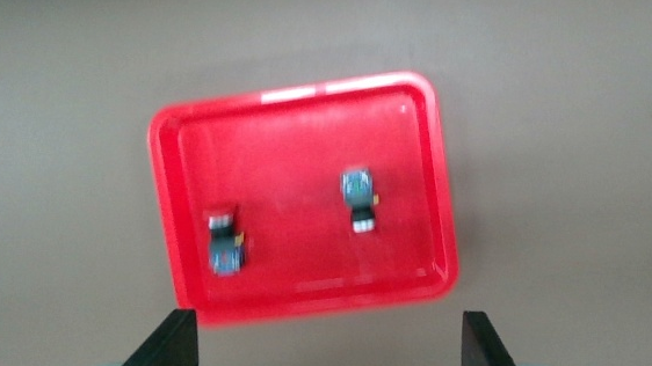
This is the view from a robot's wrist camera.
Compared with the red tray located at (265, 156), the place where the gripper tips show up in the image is lower.
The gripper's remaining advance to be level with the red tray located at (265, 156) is 38 centimetres.
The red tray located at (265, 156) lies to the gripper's left.
